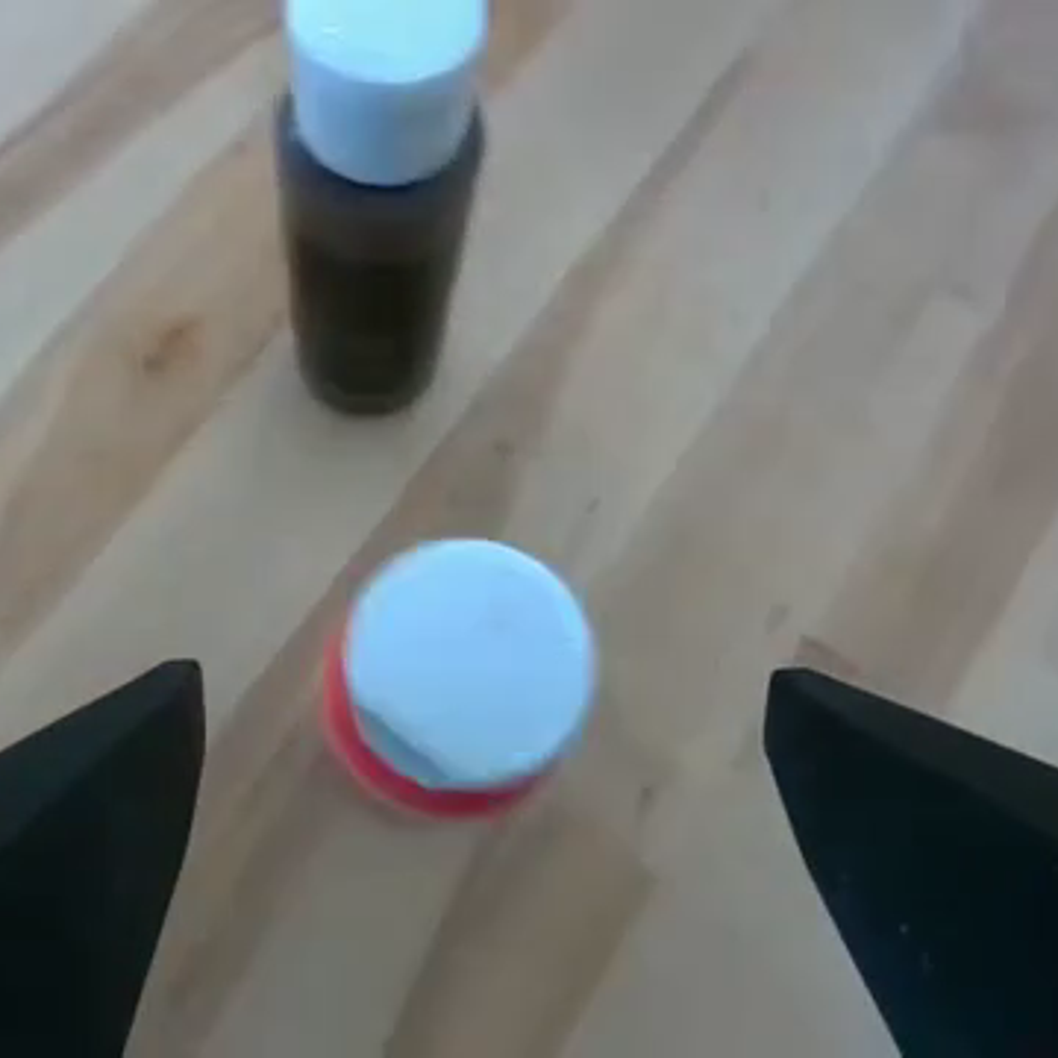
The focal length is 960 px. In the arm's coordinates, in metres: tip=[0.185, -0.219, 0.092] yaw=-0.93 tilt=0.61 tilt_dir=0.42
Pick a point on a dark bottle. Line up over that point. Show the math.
Dark bottle: pixel (377, 113)
Spot straight below the gripper: (490, 703)
Gap right in the image ≈ -0.013 m
Gap up in the image ≈ 0.077 m
Image right, in the arm's axes = (cos(yaw), sin(yaw)) = (cos(-0.93), sin(-0.93)) = (0.598, -0.802)
Image up, in the arm's axes = (-sin(yaw), cos(yaw)) = (0.802, 0.598)
Move = gap right * image right + gap up * image up = -0.013 * (0.598, -0.802) + 0.077 * (0.802, 0.598) = (0.054, 0.056) m
Target = tip + move = (0.185, -0.219) + (0.054, 0.056) = (0.239, -0.163) m
Distance to move = sqrt(0.054^2 + 0.056^2) = 0.078 m
Lined up already (within 0.02 m)? 0.078 >= 0.02, so no
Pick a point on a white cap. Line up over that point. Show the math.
White cap: pixel (383, 54)
Spot straight below the gripper: (490, 703)
Gap right in the image ≈ -0.014 m
Gap up in the image ≈ 0.084 m
Image right, in the arm's axes = (cos(yaw), sin(yaw)) = (cos(-0.93), sin(-0.93)) = (0.598, -0.802)
Image up, in the arm's axes = (-sin(yaw), cos(yaw)) = (0.802, 0.598)
Move = gap right * image right + gap up * image up = -0.014 * (0.598, -0.802) + 0.084 * (0.802, 0.598) = (0.059, 0.061) m
Target = tip + move = (0.185, -0.219) + (0.059, 0.061) = (0.244, -0.158) m
Distance to move = sqrt(0.059^2 + 0.061^2) = 0.085 m
Lined up already (within 0.02 m)? 0.085 >= 0.02, so no
